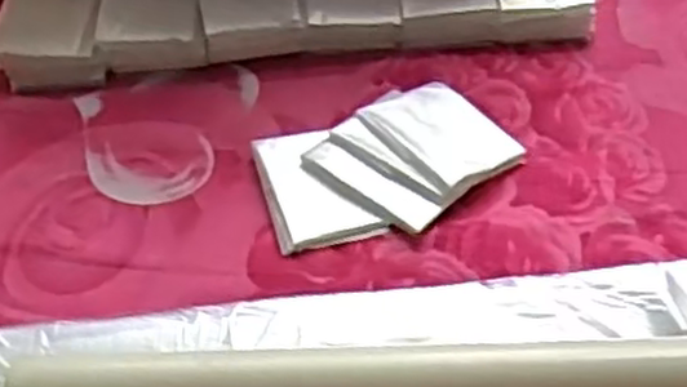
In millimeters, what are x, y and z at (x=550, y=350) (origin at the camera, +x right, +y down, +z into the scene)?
(102, 78, 476)

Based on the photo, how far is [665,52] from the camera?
2.050 feet

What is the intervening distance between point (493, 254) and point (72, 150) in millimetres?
264

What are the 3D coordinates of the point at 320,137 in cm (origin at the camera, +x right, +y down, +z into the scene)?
(-1.4, -3.4, 57.3)

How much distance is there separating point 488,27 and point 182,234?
0.25 metres

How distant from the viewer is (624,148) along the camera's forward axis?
57.0cm

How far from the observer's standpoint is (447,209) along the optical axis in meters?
0.54

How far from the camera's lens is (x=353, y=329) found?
0.49 meters

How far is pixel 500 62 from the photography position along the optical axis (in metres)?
0.62

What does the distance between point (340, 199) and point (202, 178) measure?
87mm

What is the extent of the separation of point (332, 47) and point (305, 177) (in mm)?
117

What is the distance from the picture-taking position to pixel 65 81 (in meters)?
0.62

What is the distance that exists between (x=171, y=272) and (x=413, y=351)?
0.14m

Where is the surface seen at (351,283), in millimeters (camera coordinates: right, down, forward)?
(4, 48, 515)

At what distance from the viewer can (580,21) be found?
63.1 cm

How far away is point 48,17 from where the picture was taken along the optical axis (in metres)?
0.62

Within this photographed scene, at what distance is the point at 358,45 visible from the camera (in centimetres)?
63.4

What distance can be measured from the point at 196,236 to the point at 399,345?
0.13 meters
